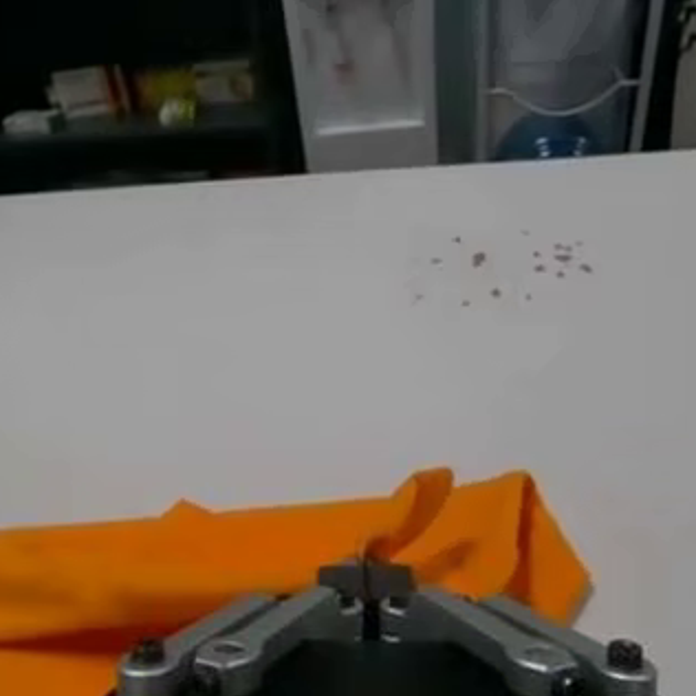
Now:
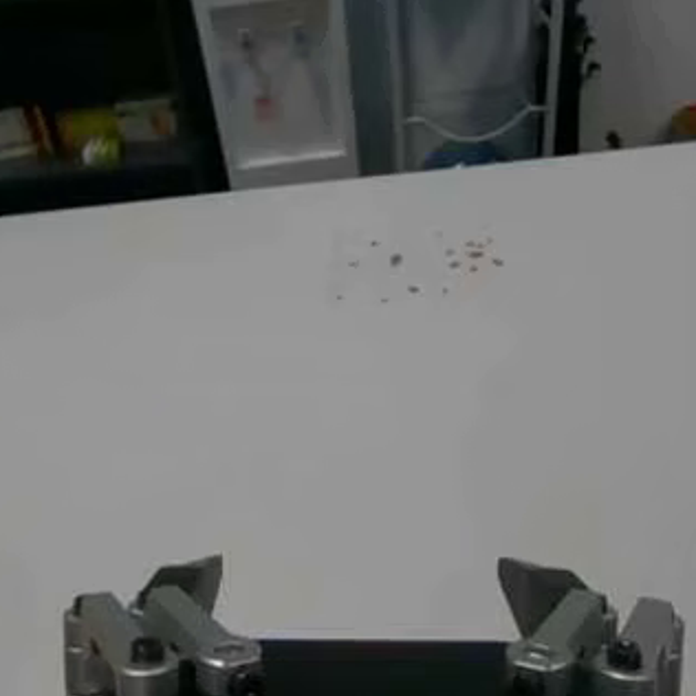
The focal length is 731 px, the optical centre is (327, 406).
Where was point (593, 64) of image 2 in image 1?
[695, 36]
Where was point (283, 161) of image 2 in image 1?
[360, 130]
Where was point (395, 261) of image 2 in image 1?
[478, 260]
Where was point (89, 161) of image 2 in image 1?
[165, 122]
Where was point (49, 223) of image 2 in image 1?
[129, 199]
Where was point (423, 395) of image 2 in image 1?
[502, 410]
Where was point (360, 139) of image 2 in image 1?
[439, 110]
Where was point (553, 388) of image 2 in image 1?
[639, 413]
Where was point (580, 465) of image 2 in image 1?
[664, 501]
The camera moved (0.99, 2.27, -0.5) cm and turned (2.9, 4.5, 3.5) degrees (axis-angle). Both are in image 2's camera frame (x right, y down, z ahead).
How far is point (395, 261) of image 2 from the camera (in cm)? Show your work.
Match in image 1: (478, 260)
Lens distortion: small
Corrected for the turn = (478, 260) rotated by (-2.9, -4.5, -3.5) degrees = (410, 293)
Parallax in y = 293 − 261 = 32 px
Pixels from centre = 293 − 406 = -113 px
Depth = (focal length × move down − pixels from centre × move ahead) / parallax = (731 × 2.27 − (-113) × (-0.5)) / 32 = (1659.37 − 56.5) / 32 = 1602.87 / 32 = 50.1 cm
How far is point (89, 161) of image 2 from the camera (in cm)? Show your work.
Match in image 1: (165, 122)
Lens distortion: small
Corrected for the turn = (165, 122) rotated by (-2.9, -4.5, -3.5) degrees = (91, 170)
Parallax in y = 170 − 161 = 9 px, too small to triangulate
Depth by eye ≈ 169.1 cm
